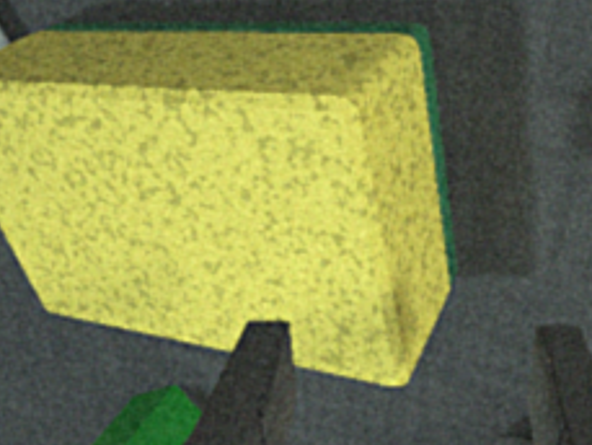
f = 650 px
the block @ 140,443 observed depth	27.0 centimetres.
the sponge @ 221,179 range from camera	13.7 centimetres.
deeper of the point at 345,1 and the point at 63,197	The point at 63,197.
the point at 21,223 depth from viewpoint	18.3 centimetres.
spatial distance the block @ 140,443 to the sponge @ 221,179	16.6 centimetres.
